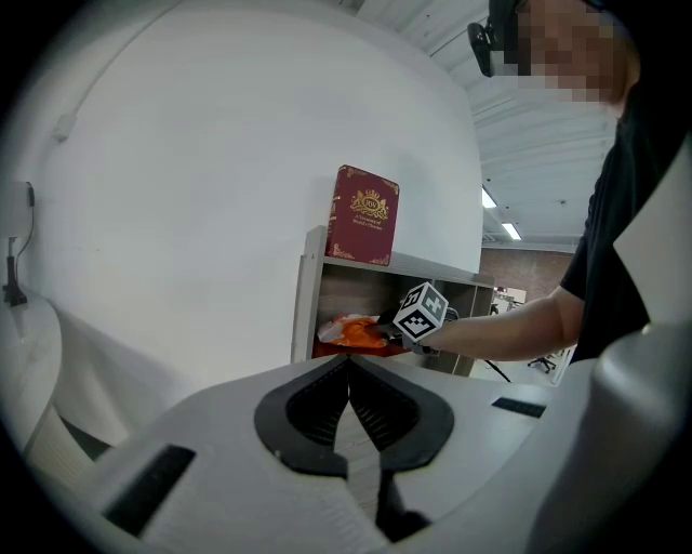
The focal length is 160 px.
Is the pack at [351, 333] farther from the camera than the spot at pixel [342, 421]?
A. No B. Yes
A. No

Is the spot at pixel [351, 236] farther from the camera than the spot at pixel [401, 291]?
A. No B. Yes
A. No

Is the spot at pixel [414, 158] farther from the camera than the spot at pixel [263, 146]?
A. Yes B. No
A. Yes

What depth does the camera see the spot at pixel [323, 267] at?
A. 42cm B. 16cm C. 26cm D. 10cm
A. 42cm

